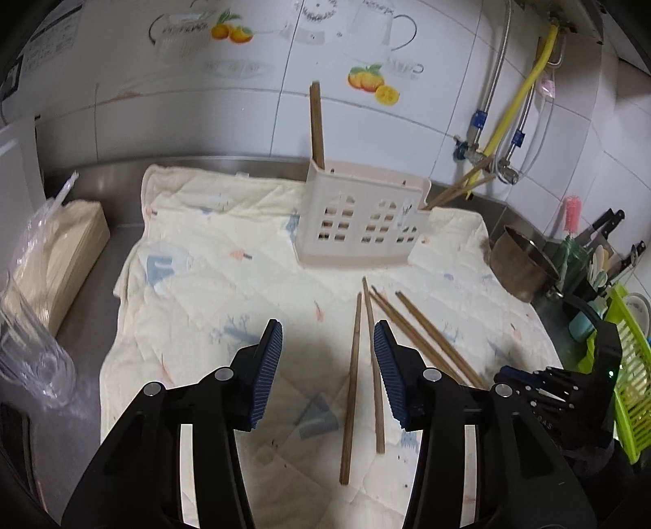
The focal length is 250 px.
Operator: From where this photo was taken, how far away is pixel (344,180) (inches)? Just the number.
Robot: 11.0
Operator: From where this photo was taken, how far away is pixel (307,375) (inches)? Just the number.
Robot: 9.2
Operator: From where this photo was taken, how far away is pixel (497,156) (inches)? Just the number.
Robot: 17.7
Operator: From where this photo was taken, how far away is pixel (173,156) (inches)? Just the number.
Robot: 12.9
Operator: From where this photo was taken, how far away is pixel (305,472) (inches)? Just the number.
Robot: 6.1
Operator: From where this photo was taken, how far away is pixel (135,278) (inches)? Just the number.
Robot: 9.5
